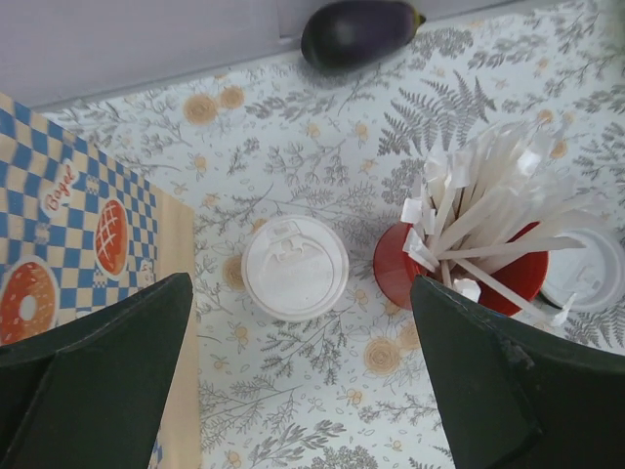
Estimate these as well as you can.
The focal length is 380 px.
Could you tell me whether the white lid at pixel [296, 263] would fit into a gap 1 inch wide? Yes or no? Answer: No.
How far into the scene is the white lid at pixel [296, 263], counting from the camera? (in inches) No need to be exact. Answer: 12 inches.
